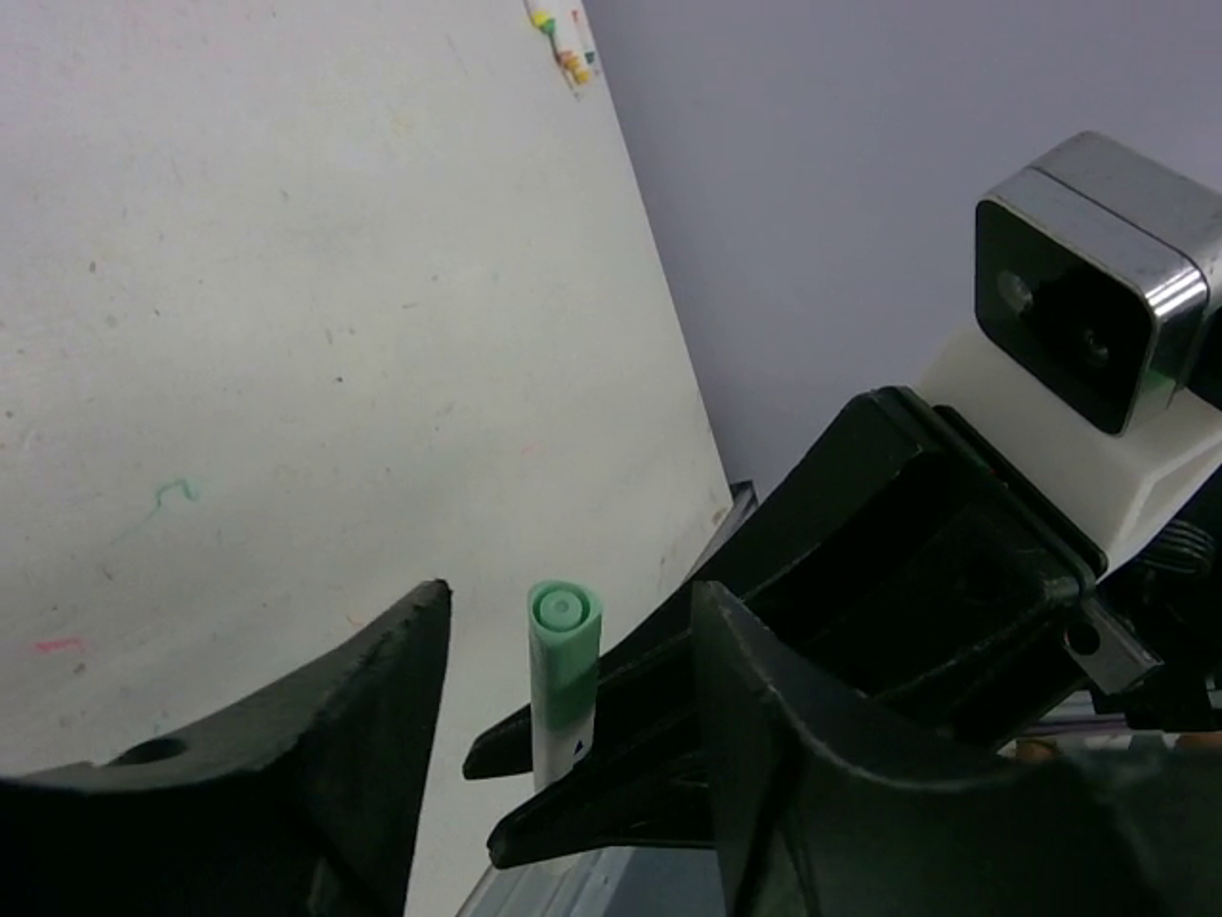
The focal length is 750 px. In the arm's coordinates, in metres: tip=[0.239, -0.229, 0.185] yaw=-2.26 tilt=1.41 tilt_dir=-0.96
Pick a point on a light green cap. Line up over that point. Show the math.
Light green cap: at (566, 612)
Where the gripper would land: (101, 659)
Error right in the picture ≈ -0.023 m (measured parallel to the ground, though from here the point appears right of the landing spot)
Error up in the picture ≈ -0.010 m (measured parallel to the ground, though from here the point appears above the landing spot)
Picture right, in the arm's axes = (cos(yaw), sin(yaw)) = (cos(-2.26), sin(-2.26)) = (-0.636, -0.772)
Picture up, in the arm's axes = (-sin(yaw), cos(yaw)) = (0.772, -0.636)
Move = error right * picture right + error up * picture up = -0.023 * (-0.636, -0.772) + (-0.010) * (0.772, -0.636) = (0.007, 0.024) m
Goal = tip + move = (0.239, -0.229) + (0.007, 0.024) = (0.246, -0.205) m
Distance to move = sqrt(0.007^2 + 0.024^2) = 0.025 m
Lined up before the move (within 0.02 m)? 0.025 >= 0.02, so no
